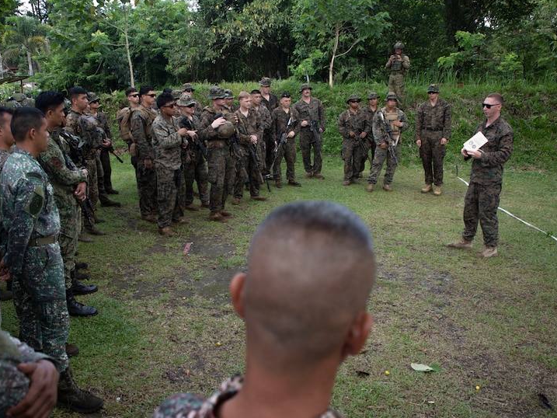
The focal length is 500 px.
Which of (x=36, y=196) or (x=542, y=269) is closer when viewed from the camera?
(x=36, y=196)

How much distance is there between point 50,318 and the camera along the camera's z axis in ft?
10.4

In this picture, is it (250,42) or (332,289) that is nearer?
(332,289)

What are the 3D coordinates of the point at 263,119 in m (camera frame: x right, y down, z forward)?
(-0.33, -1.92, 10.77)

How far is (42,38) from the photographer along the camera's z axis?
27.5m

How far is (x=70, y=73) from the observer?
18764mm

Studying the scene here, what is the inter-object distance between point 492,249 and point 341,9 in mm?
10558

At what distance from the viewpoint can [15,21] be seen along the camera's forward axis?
24.6 metres

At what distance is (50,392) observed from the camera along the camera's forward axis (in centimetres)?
145

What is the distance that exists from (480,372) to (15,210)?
3.65 meters

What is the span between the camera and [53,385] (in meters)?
1.47

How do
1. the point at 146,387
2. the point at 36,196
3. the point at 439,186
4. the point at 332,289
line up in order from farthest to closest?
1. the point at 439,186
2. the point at 146,387
3. the point at 36,196
4. the point at 332,289

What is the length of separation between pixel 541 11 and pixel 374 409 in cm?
1811

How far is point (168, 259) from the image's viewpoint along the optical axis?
6.48m

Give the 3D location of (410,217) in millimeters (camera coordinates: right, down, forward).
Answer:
(2233, 147, 8694)

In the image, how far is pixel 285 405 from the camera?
1.06 metres

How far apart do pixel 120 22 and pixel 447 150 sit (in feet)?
38.2

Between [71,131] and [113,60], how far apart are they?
1214 cm

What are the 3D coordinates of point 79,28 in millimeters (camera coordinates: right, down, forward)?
(-5025, -4555, 12401)

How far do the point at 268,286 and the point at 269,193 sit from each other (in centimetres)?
949

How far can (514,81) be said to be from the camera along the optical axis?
14226 mm

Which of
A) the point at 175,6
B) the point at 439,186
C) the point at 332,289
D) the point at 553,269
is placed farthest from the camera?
the point at 175,6

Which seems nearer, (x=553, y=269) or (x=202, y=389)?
(x=202, y=389)
